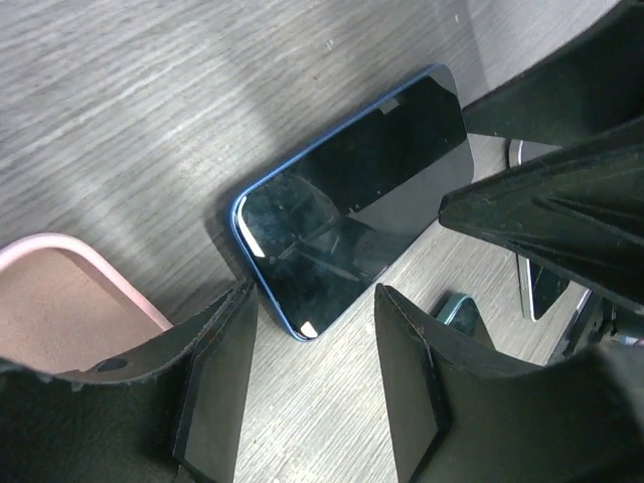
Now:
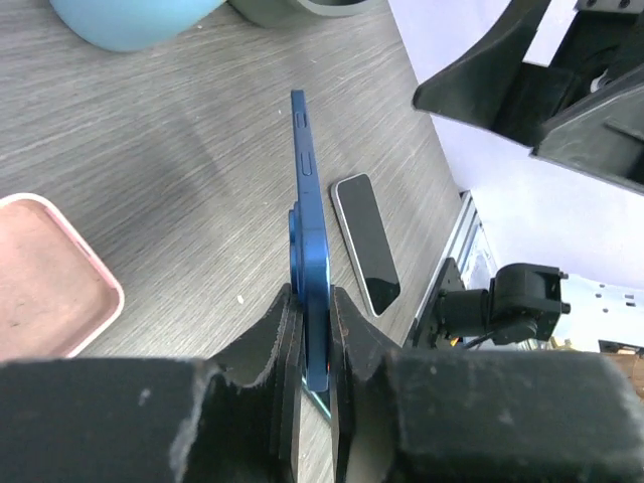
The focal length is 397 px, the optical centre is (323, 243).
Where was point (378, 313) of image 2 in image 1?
[539, 315]
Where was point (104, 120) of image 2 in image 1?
[177, 66]
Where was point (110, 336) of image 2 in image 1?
hidden
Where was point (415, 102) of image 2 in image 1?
moved
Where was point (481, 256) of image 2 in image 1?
out of view
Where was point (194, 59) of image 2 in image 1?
out of view
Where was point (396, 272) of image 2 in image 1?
hidden
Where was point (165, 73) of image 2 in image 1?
out of view
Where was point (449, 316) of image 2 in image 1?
[624, 312]
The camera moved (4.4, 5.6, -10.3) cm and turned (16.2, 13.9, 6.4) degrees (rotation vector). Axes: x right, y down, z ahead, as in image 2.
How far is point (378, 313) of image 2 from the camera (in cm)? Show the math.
Match in image 1: (539, 315)
Lens distortion: small
Without the rotation = (539, 315) rotated by (-16.2, -13.9, -6.4) degrees = (451, 407)
Parallax in y = 407 - 313 = 94 px
Pixels from centre = 407 - 243 = 164 px
Depth = (focal length * move down - pixels from centre * move ahead) / parallax = (397 * 5.6 - 164 * (-10.3)) / 94 = (2223.2 - (-1689.2)) / 94 = 3912.4 / 94 = 41.6 cm
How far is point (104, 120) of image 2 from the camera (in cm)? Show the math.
Match in image 1: (177, 66)
Lens distortion: small
Without the rotation = (177, 66) rotated by (-16.2, -13.9, -6.4) degrees = (57, 198)
Parallax in y = 198 - 120 = 78 px
Pixels from centre = 198 - 243 = -45 px
Depth = (focal length * move down - pixels from centre * move ahead) / parallax = (397 * 5.6 - (-45) * (-10.3)) / 78 = (2223.2 - 463.5) / 78 = 1759.7 / 78 = 22.6 cm
